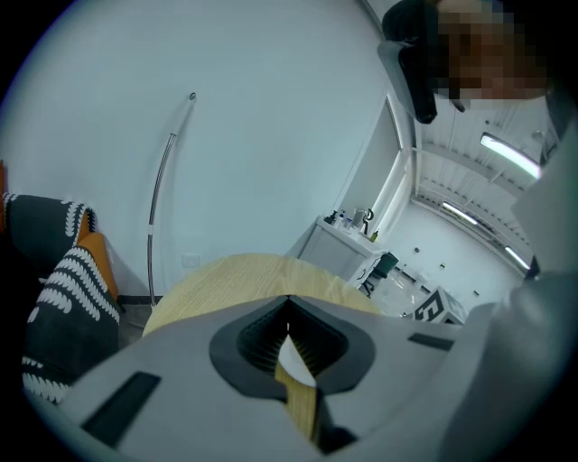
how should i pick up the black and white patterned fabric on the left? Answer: pinch a loose fold gently
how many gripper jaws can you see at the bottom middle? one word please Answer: two
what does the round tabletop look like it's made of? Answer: light wood
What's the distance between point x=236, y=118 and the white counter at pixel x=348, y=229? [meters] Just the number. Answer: 1.247
